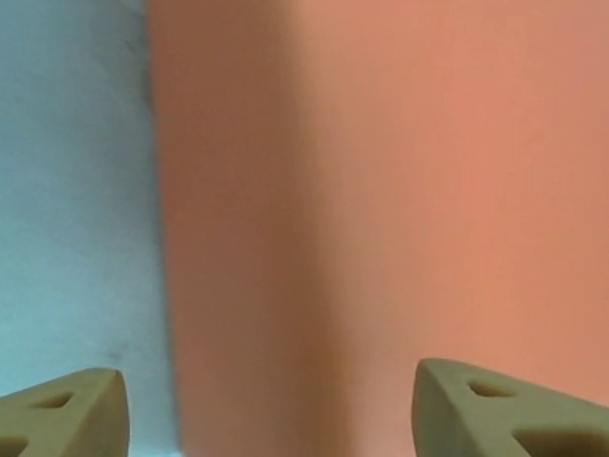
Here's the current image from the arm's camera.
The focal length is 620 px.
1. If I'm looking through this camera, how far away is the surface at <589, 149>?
~14.3cm.
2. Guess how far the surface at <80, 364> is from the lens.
~15.5cm.
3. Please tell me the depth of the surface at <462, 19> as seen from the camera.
~11.8cm.
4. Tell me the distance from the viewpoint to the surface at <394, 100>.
~10.7cm.
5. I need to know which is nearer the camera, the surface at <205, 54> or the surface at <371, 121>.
The surface at <371, 121>.
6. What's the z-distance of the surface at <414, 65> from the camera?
~11.0cm.
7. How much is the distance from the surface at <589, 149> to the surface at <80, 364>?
~13.2cm.
